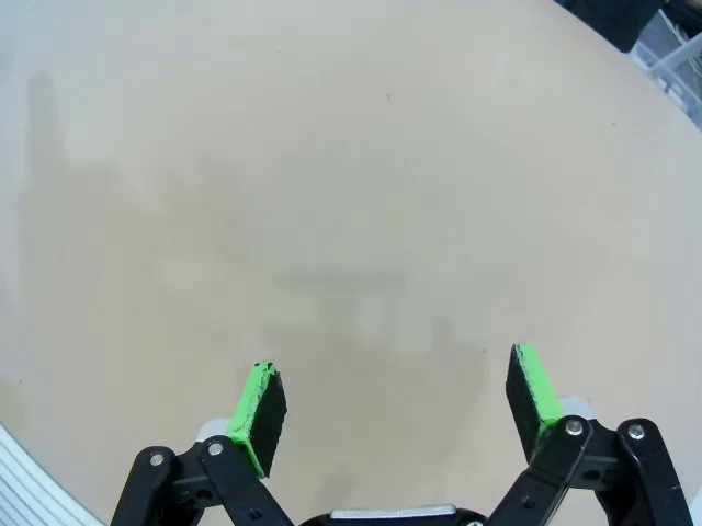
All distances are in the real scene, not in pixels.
The direct distance between the point at [352, 31] and the point at [156, 42] works out to 156 millimeters.
The direct distance between the point at [206, 99] and the point at [550, 438] works out to 279 millimeters.
The direct distance between the point at [280, 237] and the point at [497, 408] works out to 187 millimeters.
